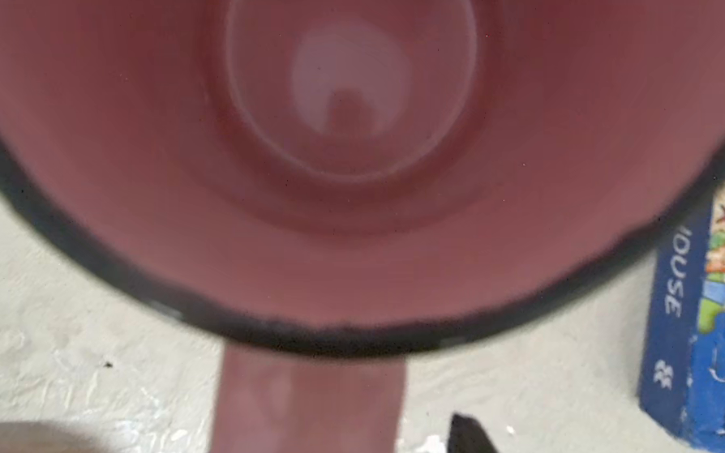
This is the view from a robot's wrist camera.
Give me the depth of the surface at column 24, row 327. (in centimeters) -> 16.5 cm or so.
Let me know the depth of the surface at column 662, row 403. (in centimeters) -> About 16.1 cm from the camera.
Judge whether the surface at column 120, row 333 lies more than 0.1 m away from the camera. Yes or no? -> Yes.
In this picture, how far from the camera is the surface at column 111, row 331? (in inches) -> 6.5 in or so.
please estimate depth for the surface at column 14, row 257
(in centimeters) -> 16.2 cm.
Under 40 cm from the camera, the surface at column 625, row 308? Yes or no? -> Yes.
